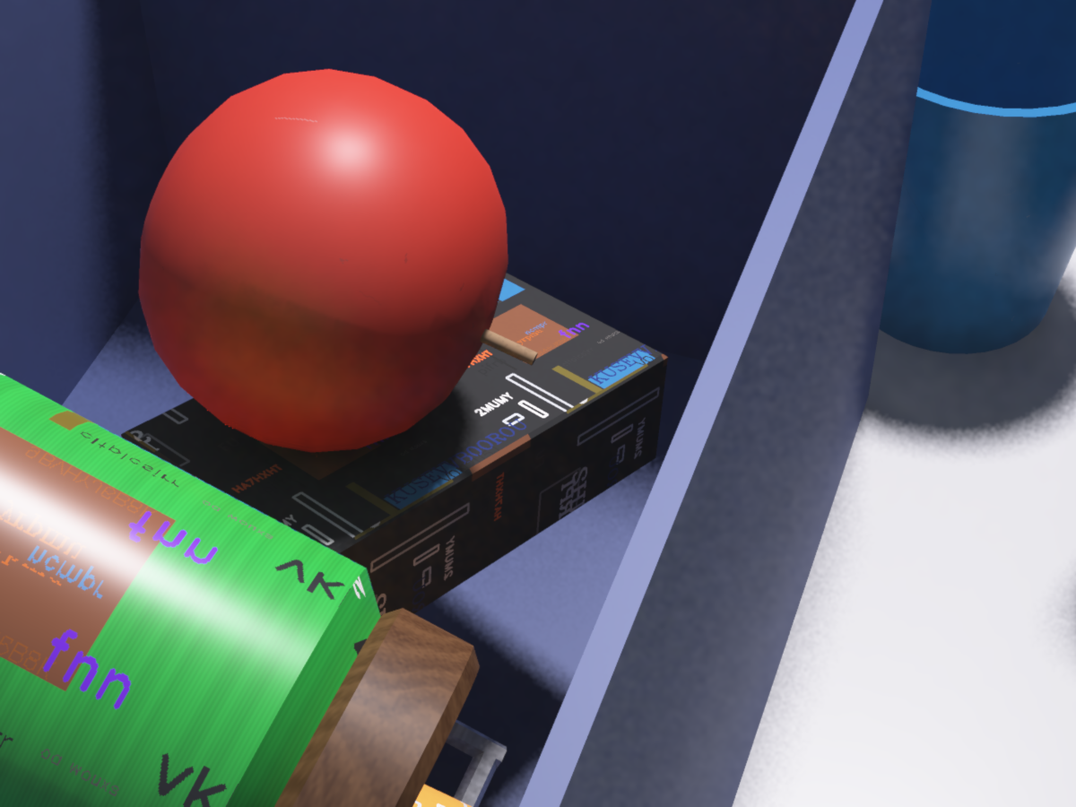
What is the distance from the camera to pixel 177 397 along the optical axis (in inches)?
20.12

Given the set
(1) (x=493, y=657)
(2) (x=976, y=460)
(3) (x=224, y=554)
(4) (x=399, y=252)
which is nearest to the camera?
(3) (x=224, y=554)

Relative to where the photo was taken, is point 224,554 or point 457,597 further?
point 457,597

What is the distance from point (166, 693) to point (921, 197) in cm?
29.3

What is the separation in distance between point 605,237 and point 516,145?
0.03 m

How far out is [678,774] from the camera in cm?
32.8

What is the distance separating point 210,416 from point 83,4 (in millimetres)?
150

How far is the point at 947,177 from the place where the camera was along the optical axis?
47.2 cm

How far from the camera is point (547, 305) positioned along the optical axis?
1.342ft

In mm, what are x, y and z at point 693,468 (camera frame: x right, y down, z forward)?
(21, 9, 268)

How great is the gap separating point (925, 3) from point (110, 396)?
0.23 metres

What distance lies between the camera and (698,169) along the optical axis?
0.47 meters

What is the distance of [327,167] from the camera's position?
0.32 m

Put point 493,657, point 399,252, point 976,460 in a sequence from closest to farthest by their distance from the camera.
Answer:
point 399,252 → point 493,657 → point 976,460

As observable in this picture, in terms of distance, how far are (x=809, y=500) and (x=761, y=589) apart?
0.172ft

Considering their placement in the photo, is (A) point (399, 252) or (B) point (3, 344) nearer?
(A) point (399, 252)

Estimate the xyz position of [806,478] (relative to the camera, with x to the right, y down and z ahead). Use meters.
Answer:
(0.056, 0.016, 0.413)

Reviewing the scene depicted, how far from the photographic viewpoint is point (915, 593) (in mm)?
468

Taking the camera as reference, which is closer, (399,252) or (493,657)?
(399,252)

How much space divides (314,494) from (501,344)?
0.04 metres

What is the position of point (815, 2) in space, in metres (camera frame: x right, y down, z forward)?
(0.060, -0.087, 0.429)

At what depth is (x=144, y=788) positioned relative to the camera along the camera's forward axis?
0.24 m

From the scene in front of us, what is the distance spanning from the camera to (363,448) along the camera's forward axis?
36.3 cm
